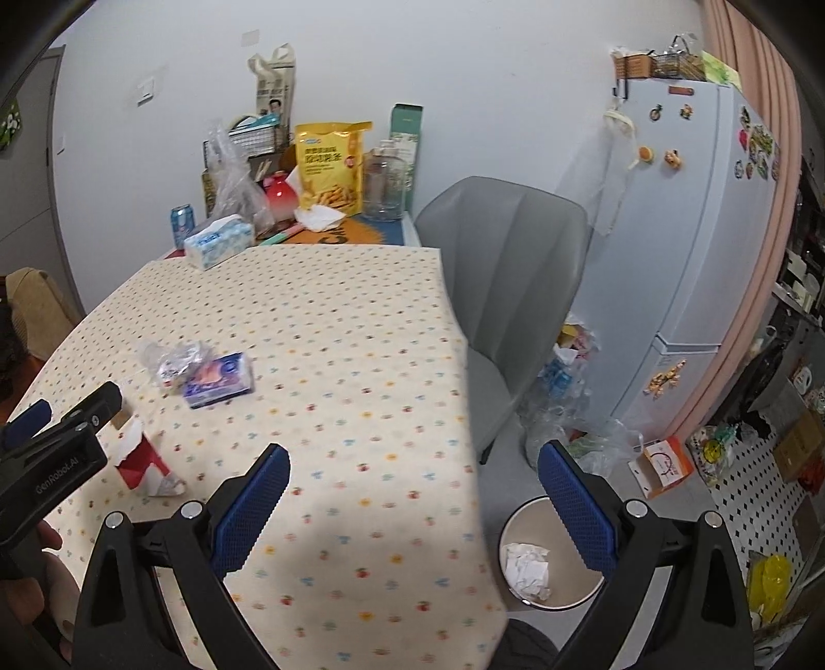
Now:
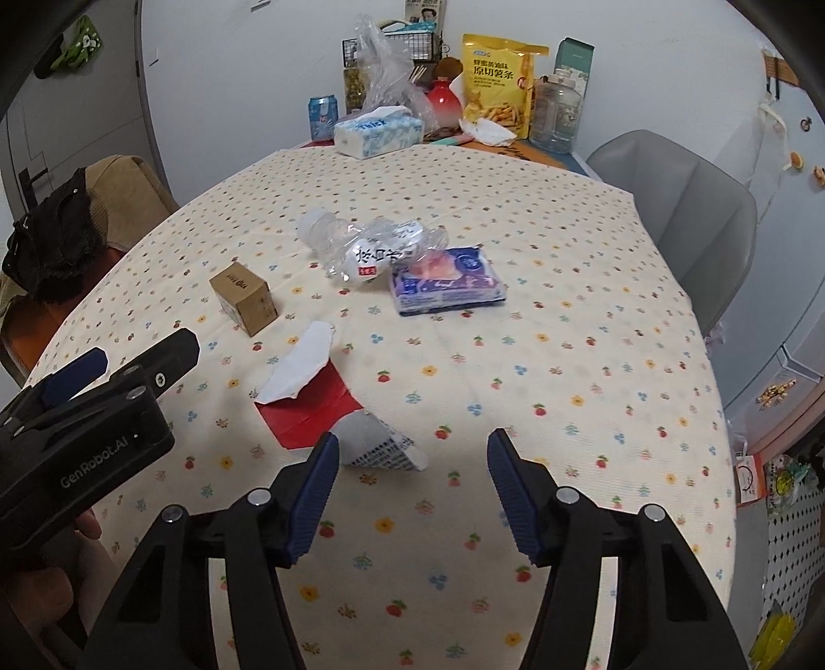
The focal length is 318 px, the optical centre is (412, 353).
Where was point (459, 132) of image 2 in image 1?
[294, 222]
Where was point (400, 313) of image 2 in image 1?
[190, 407]
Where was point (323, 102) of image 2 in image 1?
[181, 213]
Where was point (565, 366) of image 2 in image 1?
[284, 429]
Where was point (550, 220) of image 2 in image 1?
[326, 306]
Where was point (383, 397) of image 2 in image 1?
[176, 460]
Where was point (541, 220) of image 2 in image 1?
[318, 307]
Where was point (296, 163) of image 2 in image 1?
[159, 277]
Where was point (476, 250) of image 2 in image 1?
[239, 355]
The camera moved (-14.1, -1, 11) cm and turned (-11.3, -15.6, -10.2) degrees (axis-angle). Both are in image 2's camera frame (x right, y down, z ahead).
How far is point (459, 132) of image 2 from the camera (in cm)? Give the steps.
Match in image 1: (294, 222)
Lens distortion: too large to triangulate
Depth by eye ≈ 58.7 cm
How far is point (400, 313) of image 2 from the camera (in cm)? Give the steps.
Match in image 1: (190, 407)
Lens distortion: too large to triangulate
Depth by eye ≈ 21.0 cm
